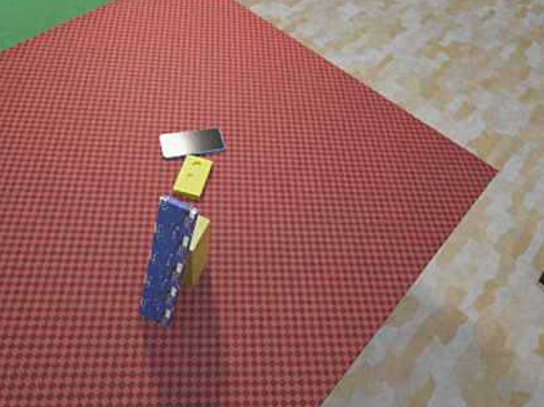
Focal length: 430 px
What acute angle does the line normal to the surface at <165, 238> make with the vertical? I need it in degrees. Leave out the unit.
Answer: 65
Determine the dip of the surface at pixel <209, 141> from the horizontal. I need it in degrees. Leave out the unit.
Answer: 0
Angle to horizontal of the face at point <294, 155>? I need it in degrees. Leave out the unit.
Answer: 0
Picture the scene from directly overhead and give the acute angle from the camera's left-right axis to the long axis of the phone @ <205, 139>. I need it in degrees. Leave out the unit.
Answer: 17
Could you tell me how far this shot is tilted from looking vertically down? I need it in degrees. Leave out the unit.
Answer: 34
